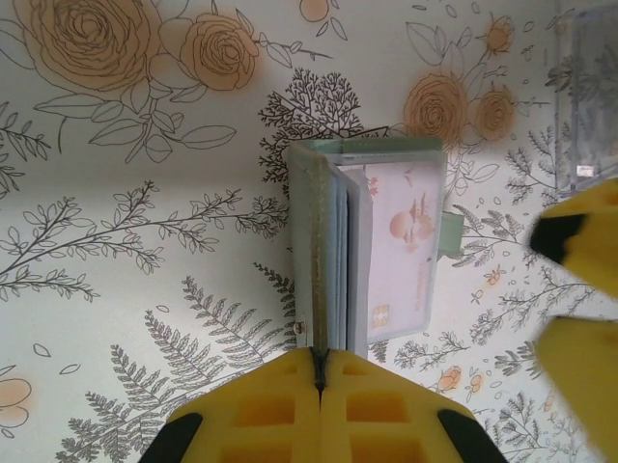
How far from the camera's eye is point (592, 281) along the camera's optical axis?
0.455 ft

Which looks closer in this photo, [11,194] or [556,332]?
[556,332]

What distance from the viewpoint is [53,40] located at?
4.57 inches

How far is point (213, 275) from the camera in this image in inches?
6.13

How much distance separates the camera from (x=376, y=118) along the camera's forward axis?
6.74 inches

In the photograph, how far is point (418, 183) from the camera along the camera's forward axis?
16.7cm

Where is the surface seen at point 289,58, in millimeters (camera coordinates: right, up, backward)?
(-9, 69, -148)

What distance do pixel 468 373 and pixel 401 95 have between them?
18.2cm

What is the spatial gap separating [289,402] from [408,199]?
121mm

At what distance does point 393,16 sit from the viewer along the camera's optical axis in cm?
16.3

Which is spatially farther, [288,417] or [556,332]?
[556,332]

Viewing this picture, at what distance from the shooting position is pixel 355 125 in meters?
0.168

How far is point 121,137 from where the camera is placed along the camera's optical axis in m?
0.130

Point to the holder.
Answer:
(307, 231)

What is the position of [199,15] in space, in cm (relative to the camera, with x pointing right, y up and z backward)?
(-4.0, 7.6, -13.1)

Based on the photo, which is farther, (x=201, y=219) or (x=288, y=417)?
(x=201, y=219)

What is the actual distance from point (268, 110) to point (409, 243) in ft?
0.286

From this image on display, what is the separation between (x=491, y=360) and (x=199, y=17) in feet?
0.846
